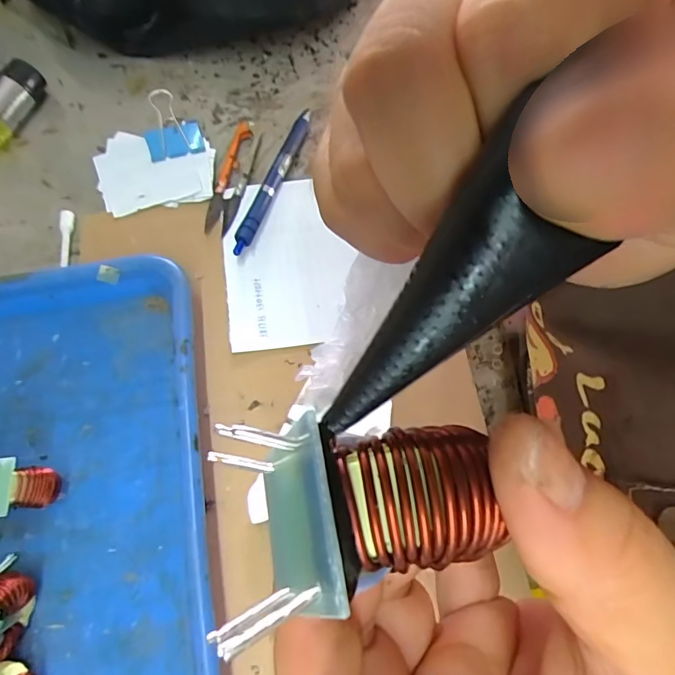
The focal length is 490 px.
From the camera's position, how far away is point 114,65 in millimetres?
405

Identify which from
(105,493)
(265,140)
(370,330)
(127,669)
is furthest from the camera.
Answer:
(265,140)

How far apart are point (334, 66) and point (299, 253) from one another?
0.184 m

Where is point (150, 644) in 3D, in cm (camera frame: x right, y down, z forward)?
(-10.1, 16.7, 26.3)

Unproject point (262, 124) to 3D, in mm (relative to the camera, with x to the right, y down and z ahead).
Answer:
(-60, -171, 388)

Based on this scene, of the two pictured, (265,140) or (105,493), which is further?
(265,140)

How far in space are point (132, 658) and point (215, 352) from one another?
0.577 feet

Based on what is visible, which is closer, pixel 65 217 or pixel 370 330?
pixel 370 330

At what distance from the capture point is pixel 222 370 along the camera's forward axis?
0.318m

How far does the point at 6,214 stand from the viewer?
35.7 cm

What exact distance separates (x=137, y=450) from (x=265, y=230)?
0.169 m

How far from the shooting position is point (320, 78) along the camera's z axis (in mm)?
409

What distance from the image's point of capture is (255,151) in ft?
1.239

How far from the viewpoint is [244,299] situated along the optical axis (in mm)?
332

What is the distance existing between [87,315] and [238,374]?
0.108 m

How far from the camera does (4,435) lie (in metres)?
0.297

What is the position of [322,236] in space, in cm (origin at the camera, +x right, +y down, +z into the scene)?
(-1.1, -7.4, 35.6)

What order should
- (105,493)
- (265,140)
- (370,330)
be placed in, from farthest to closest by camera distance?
(265,140)
(105,493)
(370,330)

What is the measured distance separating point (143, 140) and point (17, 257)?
0.124 metres

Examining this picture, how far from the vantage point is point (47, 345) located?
31.8cm

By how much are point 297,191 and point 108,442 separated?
0.216 meters

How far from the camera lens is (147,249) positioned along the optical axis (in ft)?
1.141

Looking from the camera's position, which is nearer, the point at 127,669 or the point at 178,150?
the point at 127,669
